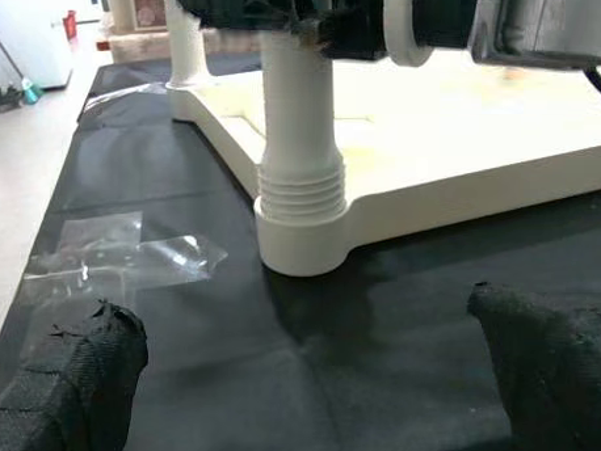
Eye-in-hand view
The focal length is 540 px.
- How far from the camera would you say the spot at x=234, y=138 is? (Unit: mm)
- Approx. 405 millimeters
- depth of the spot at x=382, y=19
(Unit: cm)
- Approx. 21.5 centimeters
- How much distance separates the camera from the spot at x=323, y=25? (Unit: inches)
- Approx. 8.7 inches
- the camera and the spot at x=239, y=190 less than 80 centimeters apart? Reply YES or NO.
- YES
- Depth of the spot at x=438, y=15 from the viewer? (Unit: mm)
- Approx. 206 millimeters
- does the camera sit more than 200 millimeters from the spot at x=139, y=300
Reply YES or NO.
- YES
